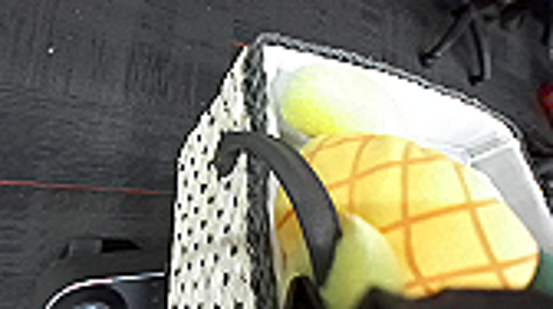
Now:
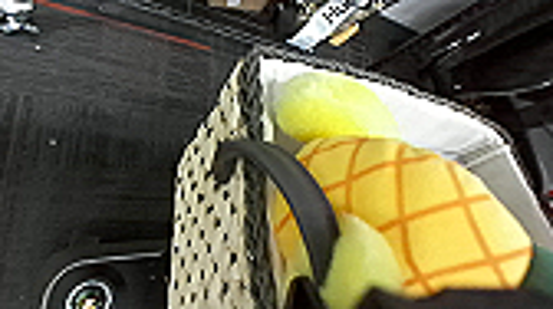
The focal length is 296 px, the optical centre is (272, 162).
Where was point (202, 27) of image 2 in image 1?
out of view
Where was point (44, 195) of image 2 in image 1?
[47, 165]
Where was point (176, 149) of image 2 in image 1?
[186, 121]
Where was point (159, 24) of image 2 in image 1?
out of view
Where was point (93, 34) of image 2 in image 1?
out of view
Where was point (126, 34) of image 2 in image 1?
out of view
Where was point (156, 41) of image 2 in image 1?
out of view
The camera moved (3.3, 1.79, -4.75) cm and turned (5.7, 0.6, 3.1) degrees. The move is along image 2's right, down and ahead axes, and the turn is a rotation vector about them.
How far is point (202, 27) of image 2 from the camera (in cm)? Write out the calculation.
In image 1: out of view, so can't triangulate
Depth ≈ 92.6 cm
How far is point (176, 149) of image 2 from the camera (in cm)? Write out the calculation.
In image 1: (186, 121)
Lens distortion: small
Without the rotation = (186, 121) rotated by (-5.7, -0.6, -3.1) degrees = (182, 155)
Disparity in x = 182 - 176 = 6 px, too small to triangulate
Depth ≈ 80.8 cm
